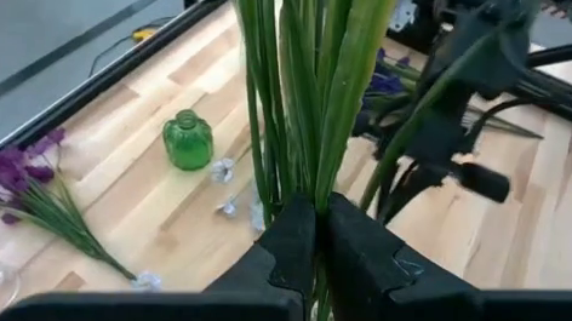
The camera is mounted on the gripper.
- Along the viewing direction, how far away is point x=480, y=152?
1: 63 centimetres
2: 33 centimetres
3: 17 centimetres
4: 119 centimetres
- 1
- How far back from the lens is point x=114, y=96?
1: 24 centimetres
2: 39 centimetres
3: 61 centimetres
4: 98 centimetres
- 3
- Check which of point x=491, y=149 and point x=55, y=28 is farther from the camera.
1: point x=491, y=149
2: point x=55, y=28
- 2
